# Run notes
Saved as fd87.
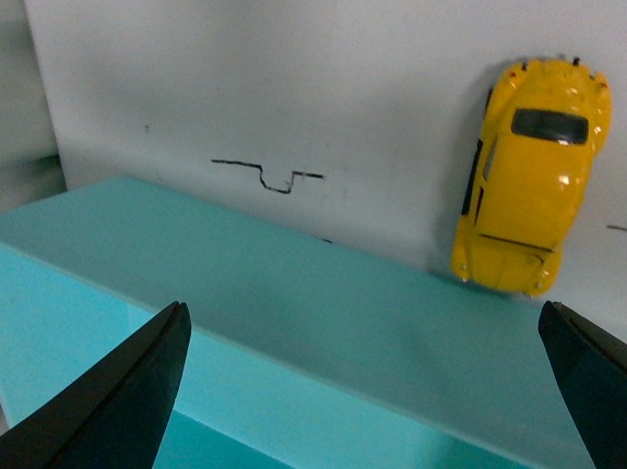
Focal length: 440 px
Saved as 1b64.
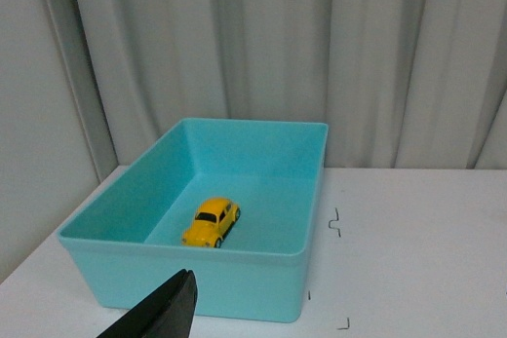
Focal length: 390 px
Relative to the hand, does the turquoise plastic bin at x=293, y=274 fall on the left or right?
left
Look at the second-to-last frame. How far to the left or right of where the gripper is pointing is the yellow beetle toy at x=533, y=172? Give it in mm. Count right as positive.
74
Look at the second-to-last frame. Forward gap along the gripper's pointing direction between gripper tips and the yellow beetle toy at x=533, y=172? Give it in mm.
76
